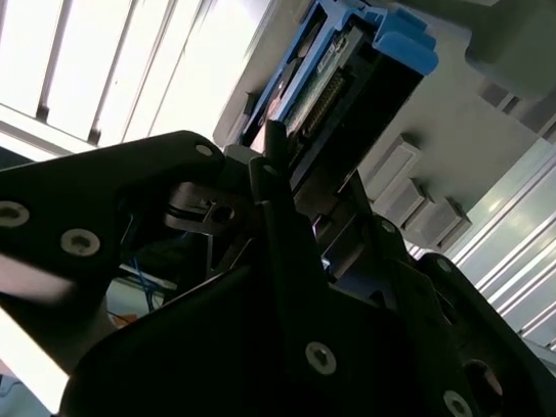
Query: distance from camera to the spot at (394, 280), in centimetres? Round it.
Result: 10
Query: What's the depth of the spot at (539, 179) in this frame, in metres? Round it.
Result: 0.31
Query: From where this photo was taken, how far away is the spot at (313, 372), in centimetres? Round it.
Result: 6
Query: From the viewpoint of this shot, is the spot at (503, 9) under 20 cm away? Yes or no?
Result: Yes.
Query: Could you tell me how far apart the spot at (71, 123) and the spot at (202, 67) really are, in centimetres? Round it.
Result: 11
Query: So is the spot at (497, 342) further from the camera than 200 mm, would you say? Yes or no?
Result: No.
